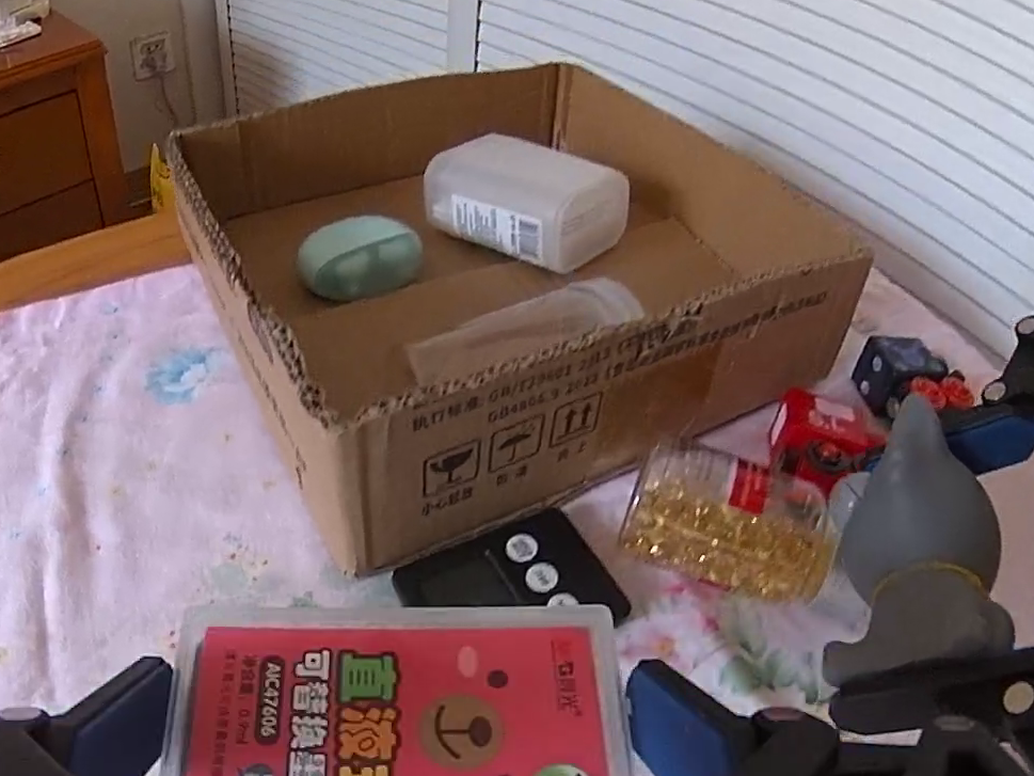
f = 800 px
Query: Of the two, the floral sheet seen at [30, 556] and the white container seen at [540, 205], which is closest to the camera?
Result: floral sheet
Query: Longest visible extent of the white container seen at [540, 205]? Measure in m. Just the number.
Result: 0.102
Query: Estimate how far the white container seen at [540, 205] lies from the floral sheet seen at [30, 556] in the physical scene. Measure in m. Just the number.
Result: 0.265
